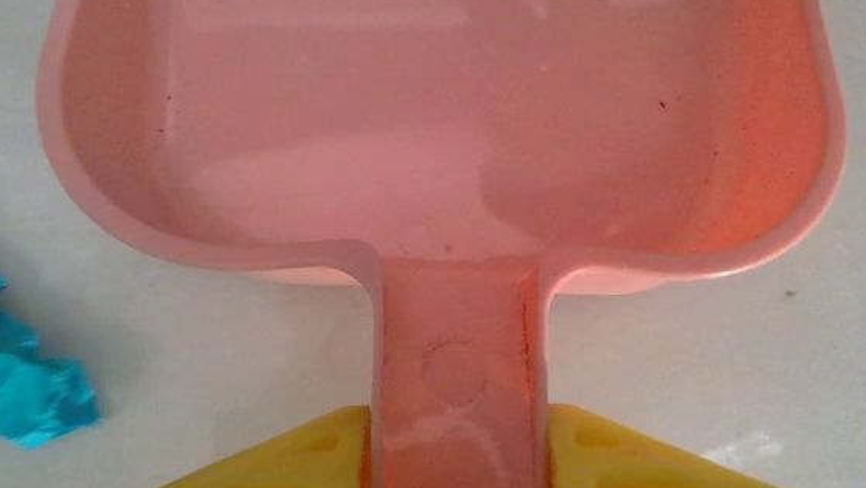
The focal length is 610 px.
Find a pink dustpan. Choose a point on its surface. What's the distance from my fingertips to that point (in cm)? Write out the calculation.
Where the fingertips would meet: at (458, 442), depth ≈ 9.4 cm
Pink dustpan: at (447, 75), depth ≈ 14.1 cm
Ahead = object depth - fingertip depth = 14.1 - 9.4 = 4.7 cm
Right of the fingertips ≈ -0.2 cm
Down from the fingertips ≈ -6.7 cm
Straight-line distance = sqrt(ahead^2 + right^2 + down^2) = sqrt(4.7^2 + (-0.2)^2 + (-6.7)^2) = 8.2 cm
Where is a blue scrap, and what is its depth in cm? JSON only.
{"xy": [3, 364], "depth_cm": 9.1}
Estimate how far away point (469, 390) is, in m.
0.08
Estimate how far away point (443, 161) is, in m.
0.14
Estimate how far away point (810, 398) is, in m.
0.14
